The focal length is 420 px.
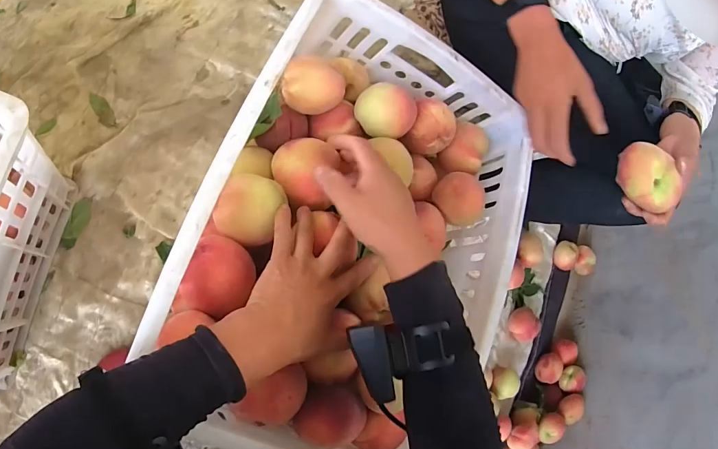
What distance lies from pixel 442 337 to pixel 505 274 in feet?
0.671

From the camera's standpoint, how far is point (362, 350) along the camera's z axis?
342 mm

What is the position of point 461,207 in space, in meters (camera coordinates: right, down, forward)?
(0.131, -0.023, 0.530)

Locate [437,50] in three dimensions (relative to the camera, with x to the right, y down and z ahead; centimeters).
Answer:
(10.6, -21.7, 49.7)

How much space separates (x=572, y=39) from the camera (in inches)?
21.02

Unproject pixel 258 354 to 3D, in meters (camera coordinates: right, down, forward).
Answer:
(-0.075, 0.101, 0.309)

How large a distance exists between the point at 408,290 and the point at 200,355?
171 millimetres

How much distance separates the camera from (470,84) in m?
0.532

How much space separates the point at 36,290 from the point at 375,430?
0.499 metres

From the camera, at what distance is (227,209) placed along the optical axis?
0.399 meters

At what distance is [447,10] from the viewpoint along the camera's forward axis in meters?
0.660

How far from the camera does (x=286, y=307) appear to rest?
34.1cm

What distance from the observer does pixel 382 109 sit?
1.603ft

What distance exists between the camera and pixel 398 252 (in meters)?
0.350

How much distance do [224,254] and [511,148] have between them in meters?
0.413

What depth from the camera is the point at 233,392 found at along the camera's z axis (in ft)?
0.919
